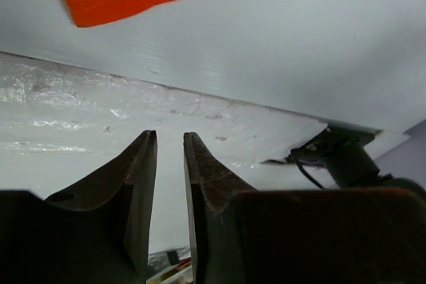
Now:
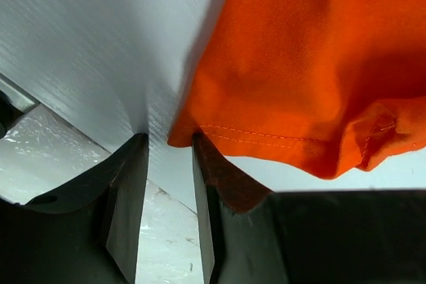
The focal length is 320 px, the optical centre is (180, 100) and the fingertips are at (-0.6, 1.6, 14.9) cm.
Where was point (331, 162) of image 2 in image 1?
out of view
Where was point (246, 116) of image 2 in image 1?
out of view
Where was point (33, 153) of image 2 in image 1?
out of view
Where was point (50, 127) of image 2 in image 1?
out of view
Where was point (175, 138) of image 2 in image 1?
[79, 17]
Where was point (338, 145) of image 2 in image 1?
out of view
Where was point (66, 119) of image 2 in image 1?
out of view
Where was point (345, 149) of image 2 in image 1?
out of view
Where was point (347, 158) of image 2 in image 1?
out of view
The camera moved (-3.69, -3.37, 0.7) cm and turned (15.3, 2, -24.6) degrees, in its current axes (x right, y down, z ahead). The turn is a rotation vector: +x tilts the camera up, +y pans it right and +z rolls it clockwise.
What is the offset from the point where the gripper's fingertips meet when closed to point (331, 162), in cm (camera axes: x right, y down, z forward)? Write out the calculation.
Match in image 1: out of view, so can't triangulate
Estimated depth ≈ 14.3 cm
Right of the camera = (x - centre x) × depth / focal length = (331 - 180) × 14.3 / 320 = 6.7 cm
Down from the camera = (y - centre y) × depth / focal length = (162 - 100) × 14.3 / 320 = 2.8 cm
From the fingertips = (right, down, depth) - fingertips = (6.7, 2.8, 14.3) - (-0.6, 1.6, 14.9) = (7.3, 1.2, -0.6) cm
If I closed now, would that point be between the fingertips? no
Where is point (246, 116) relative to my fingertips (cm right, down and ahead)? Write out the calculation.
Match in image 1: out of view, so can't triangulate
Estimated depth ≈ 13.3 cm
Right of the camera = (x - centre x) × depth / focal length = (246 - 180) × 13.3 / 320 = 2.7 cm
Down from the camera = (y - centre y) × depth / focal length = (116 - 100) × 13.3 / 320 = 0.7 cm
From the fingertips = (right, down, depth) - fingertips = (2.7, 0.7, 13.3) - (-0.6, 1.6, 14.9) = (3.3, -0.9, -1.6) cm
If I closed now, would that point be between the fingertips? no
